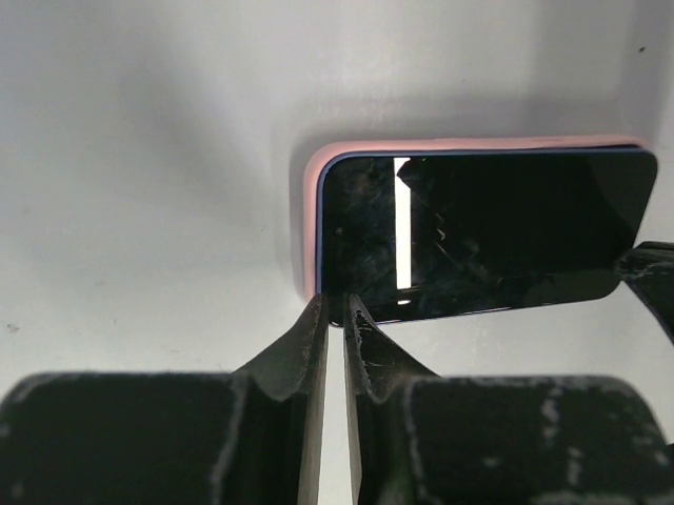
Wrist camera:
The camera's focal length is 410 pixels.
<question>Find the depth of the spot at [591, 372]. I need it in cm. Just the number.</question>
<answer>24.5</answer>
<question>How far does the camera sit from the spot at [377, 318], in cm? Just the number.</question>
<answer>17.2</answer>
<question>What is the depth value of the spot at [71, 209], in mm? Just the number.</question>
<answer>140</answer>
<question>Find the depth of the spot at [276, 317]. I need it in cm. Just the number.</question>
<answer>17.6</answer>
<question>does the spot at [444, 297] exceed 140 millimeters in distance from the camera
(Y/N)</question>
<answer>Y</answer>
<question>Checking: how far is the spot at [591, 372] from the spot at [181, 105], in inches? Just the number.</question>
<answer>10.3</answer>
